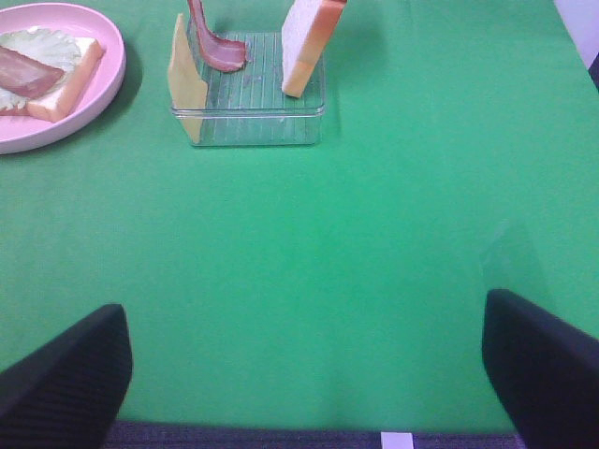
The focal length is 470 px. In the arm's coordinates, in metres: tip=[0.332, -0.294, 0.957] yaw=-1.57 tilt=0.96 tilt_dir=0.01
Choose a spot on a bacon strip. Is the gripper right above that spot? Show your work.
Bacon strip: at (25, 77)
Spot straight below the gripper: (297, 447)
Offset right in the picture ≈ -0.257 m
Offset up in the picture ≈ 0.314 m
Picture right, in the arm's axes = (cos(yaw), sin(yaw)) = (cos(-1.57), sin(-1.57)) = (0.001, -1.000)
Picture up, in the arm's axes = (-sin(yaw), cos(yaw)) = (1.000, 0.001)
Move = offset right × picture right + offset up × picture up = -0.257 × (0.001, -1.000) + 0.314 × (1.000, 0.001) = (0.314, 0.257) m
Target = tip + move = (0.332, -0.294) + (0.314, 0.257) = (0.646, -0.037) m
Length of the move = √(0.314² + 0.257²) = 0.406 m
Lined up (within 0.02 m)? 0.406 ≥ 0.02, so no
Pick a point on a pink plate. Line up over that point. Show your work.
Pink plate: at (21, 133)
Spot straight below the gripper: (297, 447)
Offset right in the picture ≈ -0.255 m
Offset up in the picture ≈ 0.263 m
Picture right, in the arm's axes = (cos(yaw), sin(yaw)) = (cos(-1.57), sin(-1.57)) = (0.001, -1.000)
Picture up, in the arm's axes = (-sin(yaw), cos(yaw)) = (1.000, 0.001)
Move = offset right × picture right + offset up × picture up = -0.255 × (0.001, -1.000) + 0.263 × (1.000, 0.001) = (0.263, 0.255) m
Target = tip + move = (0.332, -0.294) + (0.263, 0.255) = (0.595, -0.039) m
Length of the move = √(0.263² + 0.255²) = 0.366 m
Lined up already (within 0.02 m)? 0.366 ≥ 0.02, so no
